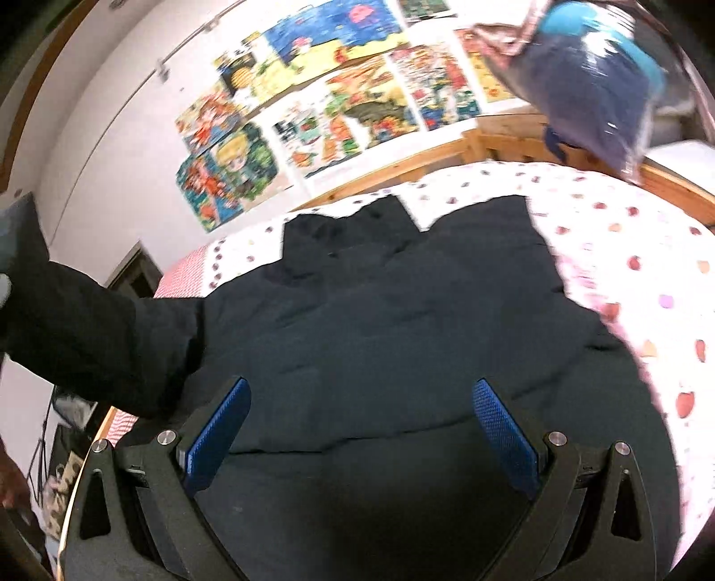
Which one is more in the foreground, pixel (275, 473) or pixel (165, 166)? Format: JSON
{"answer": "pixel (275, 473)"}

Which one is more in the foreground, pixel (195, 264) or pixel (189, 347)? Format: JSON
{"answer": "pixel (189, 347)"}

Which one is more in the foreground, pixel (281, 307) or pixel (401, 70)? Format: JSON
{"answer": "pixel (281, 307)"}

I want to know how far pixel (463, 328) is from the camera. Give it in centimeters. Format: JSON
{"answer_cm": 21.3}

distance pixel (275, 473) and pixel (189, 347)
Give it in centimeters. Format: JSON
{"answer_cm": 27.6}

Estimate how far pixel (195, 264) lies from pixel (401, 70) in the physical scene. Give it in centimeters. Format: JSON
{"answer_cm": 99.2}

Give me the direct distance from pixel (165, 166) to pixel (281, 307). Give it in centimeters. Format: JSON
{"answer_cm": 121.6}

